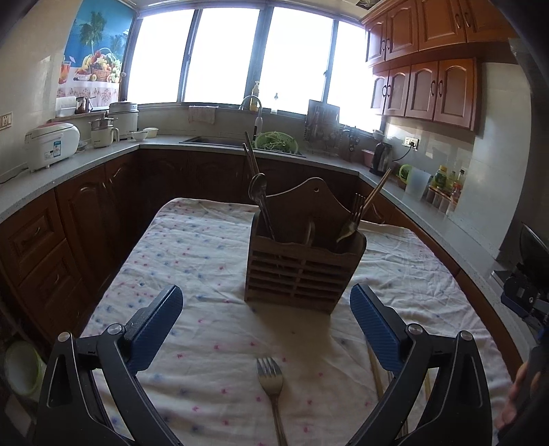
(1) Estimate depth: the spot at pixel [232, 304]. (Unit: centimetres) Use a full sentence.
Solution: The distance from the camera to the spot at pixel [232, 304] is 29.6 centimetres.
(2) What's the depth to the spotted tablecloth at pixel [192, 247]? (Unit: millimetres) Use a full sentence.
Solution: The spotted tablecloth at pixel [192, 247] lies at roughly 403 millimetres from the camera.
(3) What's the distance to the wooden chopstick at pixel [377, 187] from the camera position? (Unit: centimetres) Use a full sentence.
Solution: The z-distance from the camera to the wooden chopstick at pixel [377, 187] is 27.4 centimetres.
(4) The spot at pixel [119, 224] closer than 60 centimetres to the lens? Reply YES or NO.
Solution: NO
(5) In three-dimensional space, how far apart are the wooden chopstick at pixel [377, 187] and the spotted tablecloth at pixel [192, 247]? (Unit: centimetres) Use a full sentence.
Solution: The distance of the wooden chopstick at pixel [377, 187] from the spotted tablecloth at pixel [192, 247] is about 34.8 centimetres.
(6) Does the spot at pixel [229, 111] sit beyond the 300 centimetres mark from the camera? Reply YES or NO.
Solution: NO
